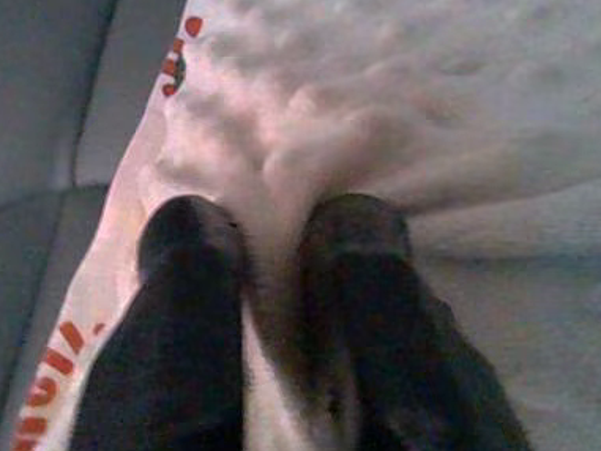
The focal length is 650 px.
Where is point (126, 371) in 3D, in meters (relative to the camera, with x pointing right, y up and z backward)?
(-0.017, -0.014, -0.061)

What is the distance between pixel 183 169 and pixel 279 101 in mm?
23

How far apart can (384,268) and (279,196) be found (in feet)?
0.081

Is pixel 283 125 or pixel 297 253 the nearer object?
pixel 297 253

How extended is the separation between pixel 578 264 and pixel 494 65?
0.044 meters

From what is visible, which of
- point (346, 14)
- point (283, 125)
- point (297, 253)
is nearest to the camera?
point (297, 253)

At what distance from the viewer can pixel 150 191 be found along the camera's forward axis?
113 millimetres

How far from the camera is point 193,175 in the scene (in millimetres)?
106

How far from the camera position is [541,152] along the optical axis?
10.3 cm

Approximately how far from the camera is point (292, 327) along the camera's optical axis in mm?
89

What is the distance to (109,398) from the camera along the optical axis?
0.060m

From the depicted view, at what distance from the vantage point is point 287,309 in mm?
89

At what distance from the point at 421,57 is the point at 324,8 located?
0.031m

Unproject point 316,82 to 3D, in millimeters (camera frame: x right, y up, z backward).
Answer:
(3, 28, -123)

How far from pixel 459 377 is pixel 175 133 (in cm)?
7.9

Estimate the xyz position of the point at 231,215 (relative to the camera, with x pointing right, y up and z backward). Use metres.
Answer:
(-0.010, 0.002, -0.090)

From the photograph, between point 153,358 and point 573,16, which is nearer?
point 153,358

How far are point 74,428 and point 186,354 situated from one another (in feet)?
0.041

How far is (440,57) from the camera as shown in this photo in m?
0.126

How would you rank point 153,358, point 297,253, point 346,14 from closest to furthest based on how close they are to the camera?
point 153,358 < point 297,253 < point 346,14

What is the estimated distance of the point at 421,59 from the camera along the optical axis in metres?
0.127

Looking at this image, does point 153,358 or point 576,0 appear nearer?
point 153,358

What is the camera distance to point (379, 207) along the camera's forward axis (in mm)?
88
